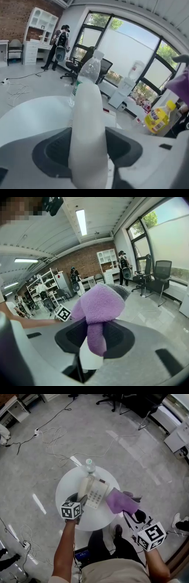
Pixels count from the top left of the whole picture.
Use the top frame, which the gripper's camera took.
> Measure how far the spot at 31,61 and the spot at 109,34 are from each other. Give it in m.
2.79 m
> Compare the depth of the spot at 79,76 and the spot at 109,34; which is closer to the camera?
the spot at 79,76
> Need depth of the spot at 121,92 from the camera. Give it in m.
1.71 m
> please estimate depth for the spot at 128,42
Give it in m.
1.73 m
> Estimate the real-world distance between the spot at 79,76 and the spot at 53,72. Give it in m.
2.21 m
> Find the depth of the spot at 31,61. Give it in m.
1.58 m
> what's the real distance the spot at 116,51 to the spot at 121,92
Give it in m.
1.38 m
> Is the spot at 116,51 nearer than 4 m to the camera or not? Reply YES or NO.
YES
